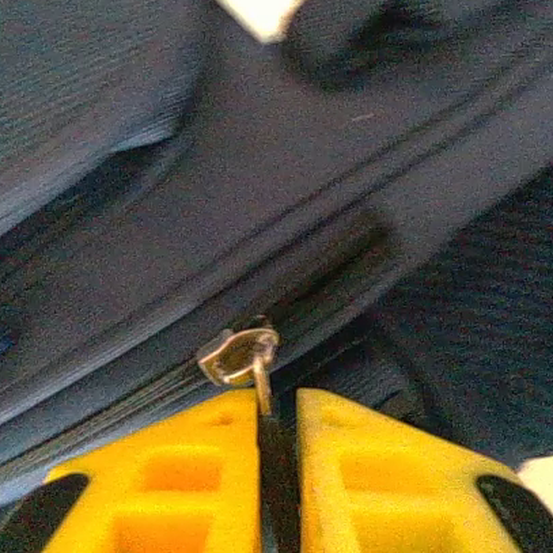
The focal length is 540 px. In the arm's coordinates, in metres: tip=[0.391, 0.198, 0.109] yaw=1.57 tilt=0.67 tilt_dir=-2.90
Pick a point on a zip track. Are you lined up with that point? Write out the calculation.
Zip track: pixel (129, 401)
Spot straight below the gripper: (283, 417)
Gap right in the picture ≈ -0.029 m
Gap up in the picture ≈ 0.002 m
Picture right, in the arm's axes = (cos(yaw), sin(yaw)) = (cos(1.57), sin(1.57)) = (0.001, 1.000)
Picture up, in the arm's axes = (-sin(yaw), cos(yaw)) = (-1.000, 0.001)
Move = gap right · picture right + gap up · picture up = -0.029 · (0.001, 1.000) + 0.002 · (-1.000, 0.001) = (-0.002, -0.029) m
Goal = tip + move = (0.391, 0.198) + (-0.002, -0.029) = (0.389, 0.169) m
Distance to move = √((-0.002)² + (-0.029)²) = 0.029 m
Lined up (within 0.02 m)? 0.029 ≥ 0.02, so no
